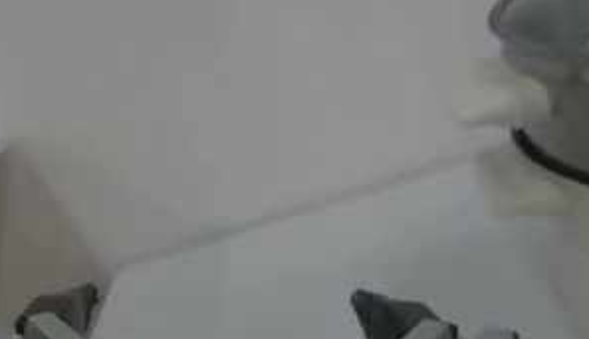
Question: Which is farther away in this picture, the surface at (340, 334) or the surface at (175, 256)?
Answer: The surface at (175, 256).

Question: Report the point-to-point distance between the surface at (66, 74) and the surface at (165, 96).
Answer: 11.4 cm.

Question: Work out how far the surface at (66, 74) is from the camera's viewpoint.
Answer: 69.7 cm.

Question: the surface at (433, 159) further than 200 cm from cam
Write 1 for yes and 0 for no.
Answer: 0

